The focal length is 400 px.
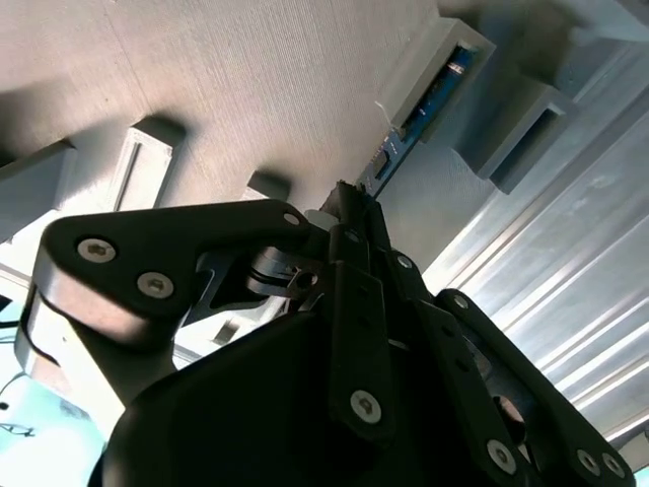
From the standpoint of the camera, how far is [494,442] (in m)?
0.070

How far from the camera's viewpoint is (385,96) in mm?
148

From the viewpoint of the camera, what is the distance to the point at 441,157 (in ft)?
0.520

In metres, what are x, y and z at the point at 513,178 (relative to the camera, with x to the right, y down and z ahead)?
(0.065, -0.021, 0.136)

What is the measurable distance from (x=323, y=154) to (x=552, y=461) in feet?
0.396

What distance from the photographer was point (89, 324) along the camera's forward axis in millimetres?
72

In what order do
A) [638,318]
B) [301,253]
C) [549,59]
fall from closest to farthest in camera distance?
1. [301,253]
2. [549,59]
3. [638,318]

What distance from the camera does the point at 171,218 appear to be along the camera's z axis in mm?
93

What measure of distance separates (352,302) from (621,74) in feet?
0.451

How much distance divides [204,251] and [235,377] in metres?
0.034

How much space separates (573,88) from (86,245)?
0.164 metres

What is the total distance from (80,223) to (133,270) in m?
0.016

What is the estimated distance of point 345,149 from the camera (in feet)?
0.520

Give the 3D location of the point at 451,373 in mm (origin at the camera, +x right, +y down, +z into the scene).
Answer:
(26, 27, 82)

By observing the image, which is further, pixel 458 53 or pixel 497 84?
pixel 497 84

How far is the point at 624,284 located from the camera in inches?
7.59

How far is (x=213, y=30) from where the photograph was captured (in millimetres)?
137

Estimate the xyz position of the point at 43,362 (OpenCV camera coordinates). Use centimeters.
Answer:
(-5.9, 2.6, 8.4)

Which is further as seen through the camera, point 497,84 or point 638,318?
point 638,318

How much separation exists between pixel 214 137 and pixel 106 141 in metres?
0.044

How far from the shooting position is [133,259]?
0.078m

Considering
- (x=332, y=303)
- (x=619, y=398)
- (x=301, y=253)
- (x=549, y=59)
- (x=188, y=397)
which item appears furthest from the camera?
(x=619, y=398)
